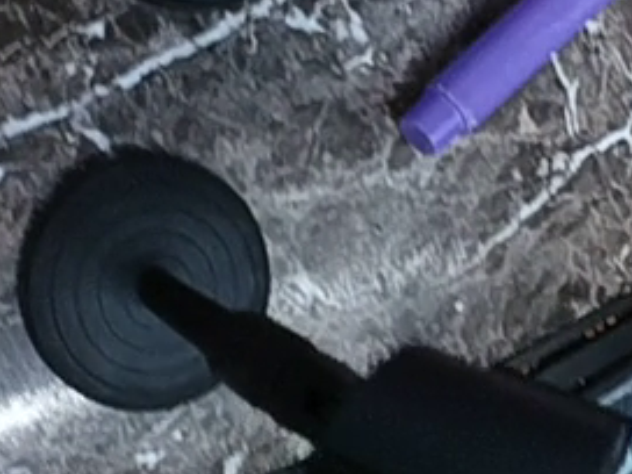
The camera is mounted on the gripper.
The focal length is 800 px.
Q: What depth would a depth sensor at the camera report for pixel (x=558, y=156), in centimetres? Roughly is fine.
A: 44
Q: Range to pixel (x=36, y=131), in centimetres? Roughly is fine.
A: 31
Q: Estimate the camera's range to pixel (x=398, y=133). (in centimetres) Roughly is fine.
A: 39
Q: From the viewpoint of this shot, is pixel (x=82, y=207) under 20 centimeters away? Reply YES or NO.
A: NO
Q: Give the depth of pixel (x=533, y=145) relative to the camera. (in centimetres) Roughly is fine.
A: 43
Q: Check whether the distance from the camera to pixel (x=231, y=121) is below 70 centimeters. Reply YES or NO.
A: YES
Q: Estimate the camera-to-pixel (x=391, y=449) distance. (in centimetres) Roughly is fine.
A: 12
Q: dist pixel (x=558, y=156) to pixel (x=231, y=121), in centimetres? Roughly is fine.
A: 20
